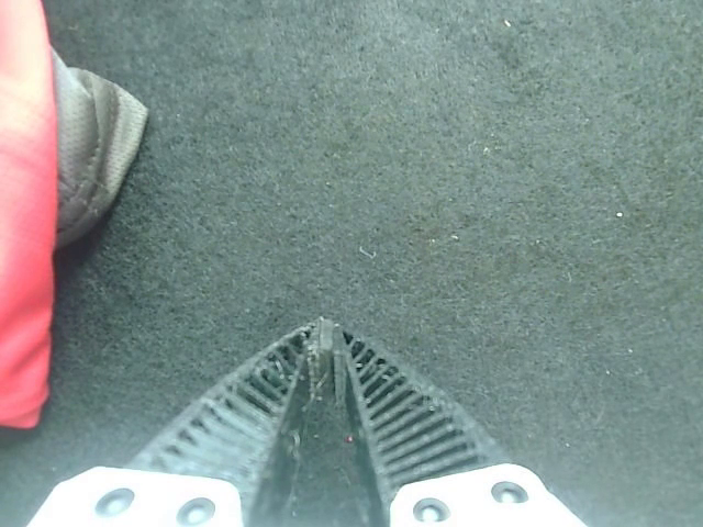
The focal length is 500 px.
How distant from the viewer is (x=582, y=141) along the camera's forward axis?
6.37 inches

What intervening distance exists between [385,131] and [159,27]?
0.272 ft

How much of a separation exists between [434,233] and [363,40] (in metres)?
0.068

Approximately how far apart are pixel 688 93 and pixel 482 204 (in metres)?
0.075

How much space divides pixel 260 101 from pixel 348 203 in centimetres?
4.4

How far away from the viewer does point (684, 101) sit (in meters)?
0.160

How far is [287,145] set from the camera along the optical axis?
0.163 m

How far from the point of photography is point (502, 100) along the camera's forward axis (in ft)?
0.536

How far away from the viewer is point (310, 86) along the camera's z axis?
16.4cm

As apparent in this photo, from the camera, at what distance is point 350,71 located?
16.4 centimetres

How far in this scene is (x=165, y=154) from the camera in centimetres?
16.8

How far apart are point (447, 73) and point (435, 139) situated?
22mm

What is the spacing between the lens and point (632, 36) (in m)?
0.162

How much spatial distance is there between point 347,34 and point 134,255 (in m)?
0.101

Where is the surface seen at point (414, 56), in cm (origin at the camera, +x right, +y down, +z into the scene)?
(2.3, -6.5, 16.4)

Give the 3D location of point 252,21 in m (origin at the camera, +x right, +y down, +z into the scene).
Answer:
(-0.031, -0.077, 0.165)

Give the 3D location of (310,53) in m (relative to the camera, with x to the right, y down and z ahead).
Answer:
(-0.012, -0.067, 0.164)

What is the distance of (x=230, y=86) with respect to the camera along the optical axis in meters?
0.164
